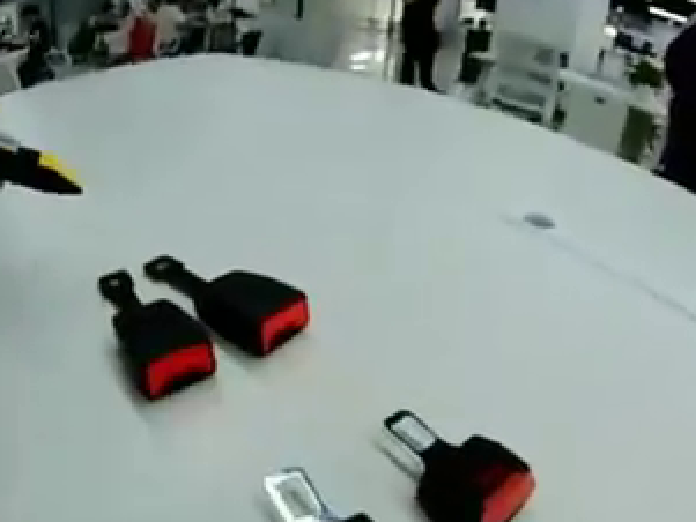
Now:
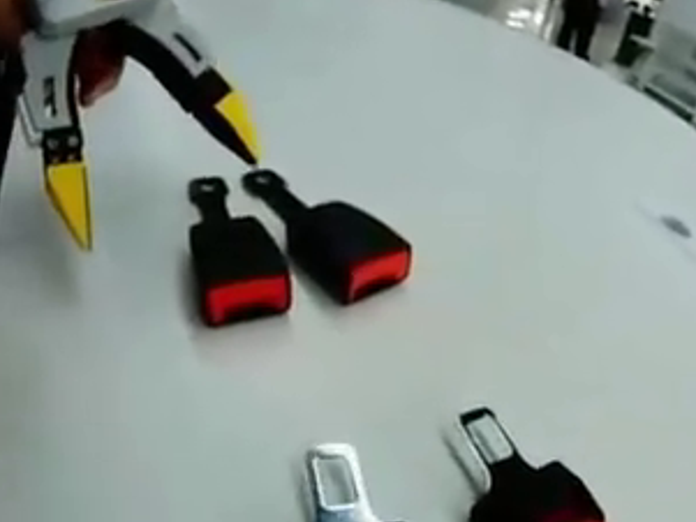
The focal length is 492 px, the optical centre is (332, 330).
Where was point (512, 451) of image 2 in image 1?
[435, 438]
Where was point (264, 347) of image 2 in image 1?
[202, 407]
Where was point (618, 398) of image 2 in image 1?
[516, 376]
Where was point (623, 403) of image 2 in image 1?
[521, 378]
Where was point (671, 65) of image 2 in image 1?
[514, 72]
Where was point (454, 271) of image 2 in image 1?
[346, 308]
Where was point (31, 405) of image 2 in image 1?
[10, 500]
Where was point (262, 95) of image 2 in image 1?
[141, 188]
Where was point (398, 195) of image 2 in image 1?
[283, 254]
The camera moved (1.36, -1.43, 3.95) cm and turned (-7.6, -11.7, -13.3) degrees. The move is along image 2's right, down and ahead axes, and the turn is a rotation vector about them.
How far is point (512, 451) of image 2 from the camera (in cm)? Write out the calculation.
In image 1: (435, 438)
Lens distortion: too large to triangulate
Estimated depth ~ 21.9 cm
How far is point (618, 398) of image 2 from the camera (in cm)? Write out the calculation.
In image 1: (516, 376)
Lens distortion: too large to triangulate
Estimated depth ~ 26.6 cm
